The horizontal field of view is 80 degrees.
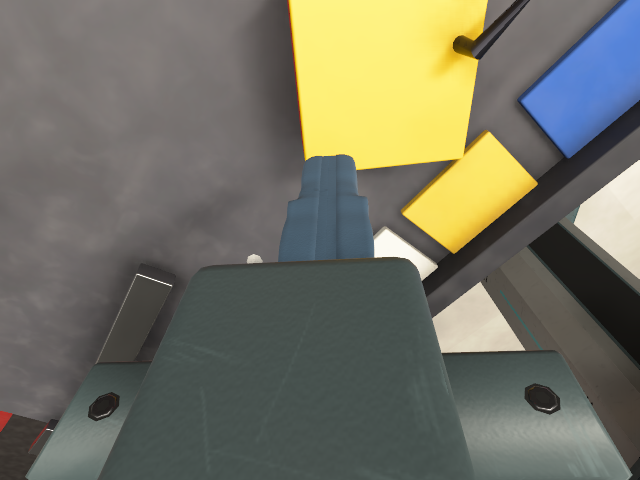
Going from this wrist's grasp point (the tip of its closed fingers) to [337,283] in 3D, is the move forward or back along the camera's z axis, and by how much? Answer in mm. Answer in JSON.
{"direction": "back", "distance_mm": 119}

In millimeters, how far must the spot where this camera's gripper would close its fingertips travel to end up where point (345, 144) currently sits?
91

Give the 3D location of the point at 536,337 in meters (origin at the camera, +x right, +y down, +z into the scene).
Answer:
(0.451, 0.203, 0.789)

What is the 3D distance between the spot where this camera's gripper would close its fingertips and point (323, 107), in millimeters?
86

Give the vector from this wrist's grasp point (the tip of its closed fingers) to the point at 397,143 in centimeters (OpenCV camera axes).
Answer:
(4.7, -3.5, 8.6)

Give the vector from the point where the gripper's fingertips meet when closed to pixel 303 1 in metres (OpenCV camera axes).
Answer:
(-0.013, -0.098, 0.035)

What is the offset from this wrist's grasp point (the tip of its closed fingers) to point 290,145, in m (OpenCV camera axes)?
(-0.029, -0.048, 0.146)

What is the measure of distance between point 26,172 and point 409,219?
326 millimetres

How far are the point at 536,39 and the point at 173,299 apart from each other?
1.297 feet

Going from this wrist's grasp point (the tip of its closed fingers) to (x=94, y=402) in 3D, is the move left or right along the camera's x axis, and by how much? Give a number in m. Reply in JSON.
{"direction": "left", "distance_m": 0.041}

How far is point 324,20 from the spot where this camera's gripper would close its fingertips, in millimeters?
100

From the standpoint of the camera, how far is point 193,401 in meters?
0.036

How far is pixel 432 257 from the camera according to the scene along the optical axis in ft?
1.297

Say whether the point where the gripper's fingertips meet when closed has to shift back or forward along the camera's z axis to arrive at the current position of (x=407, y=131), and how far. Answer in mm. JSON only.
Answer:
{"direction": "forward", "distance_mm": 82}

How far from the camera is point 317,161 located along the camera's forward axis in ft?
0.508

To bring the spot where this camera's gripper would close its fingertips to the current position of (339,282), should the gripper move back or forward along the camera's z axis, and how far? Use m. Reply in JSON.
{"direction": "back", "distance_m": 0.119}

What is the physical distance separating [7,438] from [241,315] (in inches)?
100.14

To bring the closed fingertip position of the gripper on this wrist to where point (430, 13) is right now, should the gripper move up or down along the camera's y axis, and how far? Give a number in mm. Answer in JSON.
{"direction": "up", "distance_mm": 96}

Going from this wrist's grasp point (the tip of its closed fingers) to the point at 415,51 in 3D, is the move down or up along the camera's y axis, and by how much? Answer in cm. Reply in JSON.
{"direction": "up", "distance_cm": 8.1}

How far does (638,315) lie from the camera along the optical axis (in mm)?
712
